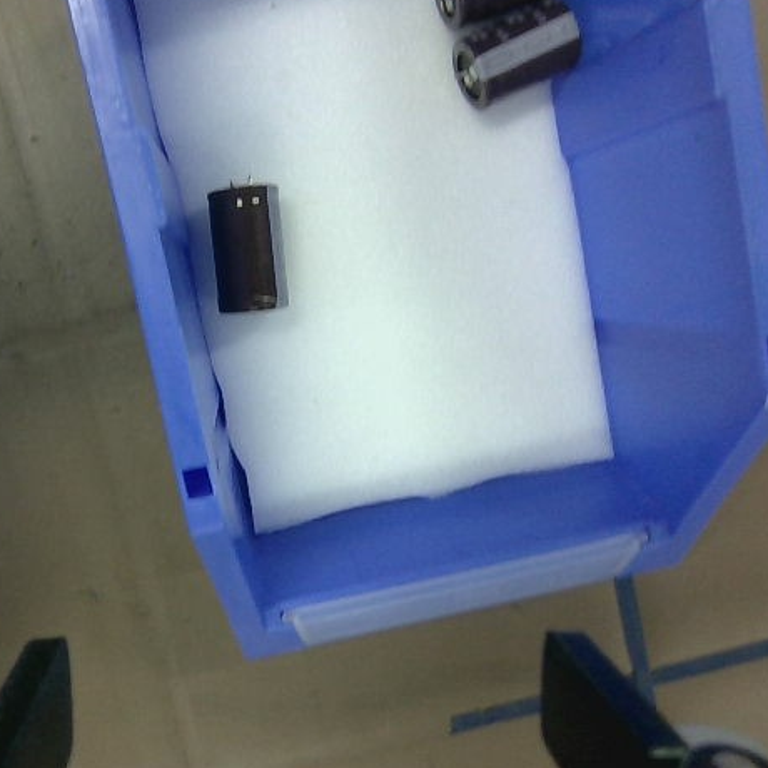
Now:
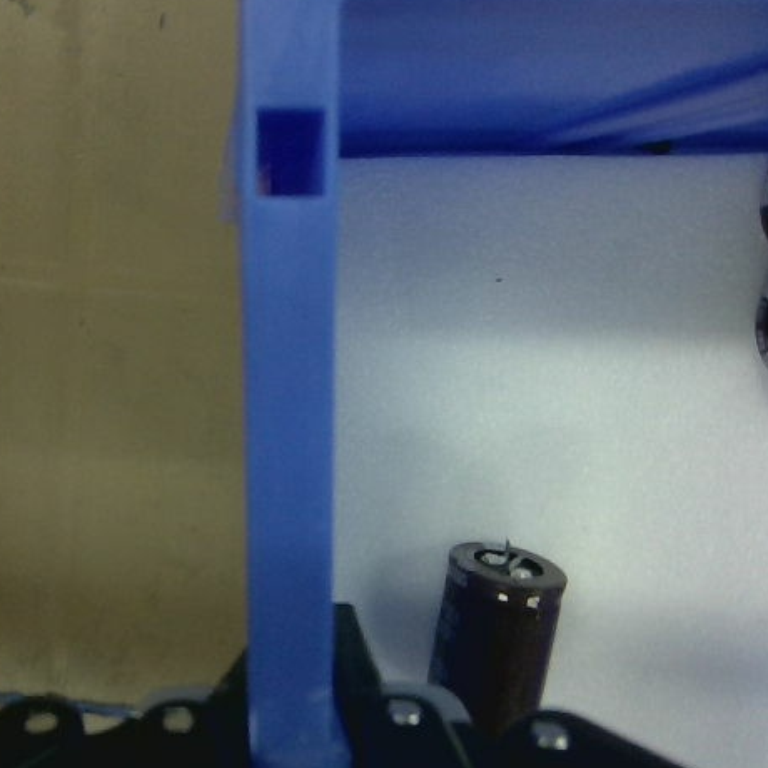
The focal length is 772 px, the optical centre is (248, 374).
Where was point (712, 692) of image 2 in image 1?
out of view
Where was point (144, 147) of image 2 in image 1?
[229, 675]
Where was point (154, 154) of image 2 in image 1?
[239, 677]
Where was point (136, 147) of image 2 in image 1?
[222, 677]
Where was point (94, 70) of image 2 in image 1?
[168, 632]
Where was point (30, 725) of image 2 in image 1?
on the gripper
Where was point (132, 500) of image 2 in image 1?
out of view
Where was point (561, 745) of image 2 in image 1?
on the gripper
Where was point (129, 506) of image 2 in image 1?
out of view
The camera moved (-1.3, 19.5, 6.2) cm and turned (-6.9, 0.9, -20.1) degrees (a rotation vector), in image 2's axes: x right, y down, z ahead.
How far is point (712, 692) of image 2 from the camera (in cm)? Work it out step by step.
Same point in image 1: out of view, so can't triangulate
Depth by eye ≈ 40.0 cm
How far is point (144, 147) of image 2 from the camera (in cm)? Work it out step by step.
Same point in image 1: (229, 675)
Lens distortion: small
Corrected for the turn = (229, 675) rotated by (6.9, -0.9, 20.1) degrees = (135, 549)
Disparity in y = 549 − 147 = 402 px
Pixels from centre = 549 − 374 = 175 px
Depth = (focal length × move down − pixels from centre × move ahead) / disparity = (772 × 19.5 − 175 × 6.2) / 402 = (15054 − 1085) / 402 = 13969 / 402 = 34.7 cm
